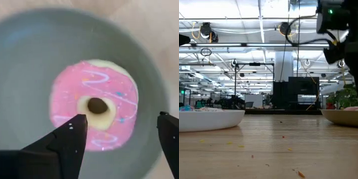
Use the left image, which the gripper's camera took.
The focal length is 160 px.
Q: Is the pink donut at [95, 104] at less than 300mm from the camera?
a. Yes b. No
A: a.
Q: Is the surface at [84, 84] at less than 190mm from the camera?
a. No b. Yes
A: b.
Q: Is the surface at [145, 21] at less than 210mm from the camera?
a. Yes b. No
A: a.
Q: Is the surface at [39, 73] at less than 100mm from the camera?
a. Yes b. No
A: b.
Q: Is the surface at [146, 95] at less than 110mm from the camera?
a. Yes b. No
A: b.
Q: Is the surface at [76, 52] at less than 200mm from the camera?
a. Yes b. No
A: a.
